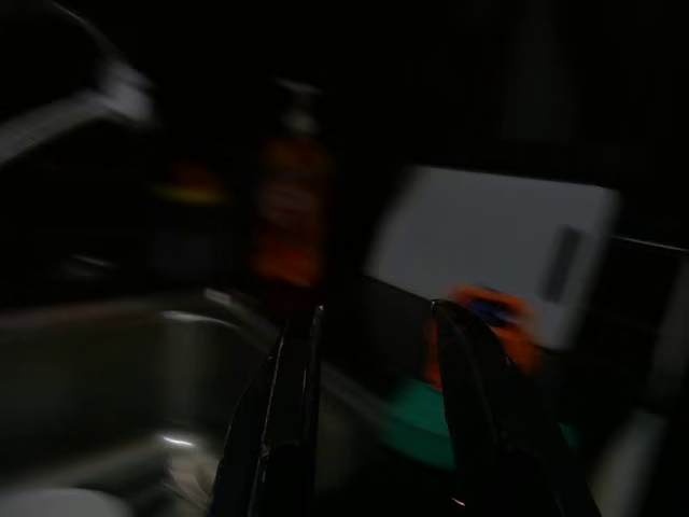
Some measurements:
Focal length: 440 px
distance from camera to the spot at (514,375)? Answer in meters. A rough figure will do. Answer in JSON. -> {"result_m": 0.08}
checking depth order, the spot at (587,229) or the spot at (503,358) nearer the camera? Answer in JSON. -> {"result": "spot at (503,358)"}
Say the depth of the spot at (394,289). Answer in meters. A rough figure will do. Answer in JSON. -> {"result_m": 0.59}
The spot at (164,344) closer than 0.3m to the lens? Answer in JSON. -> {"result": false}
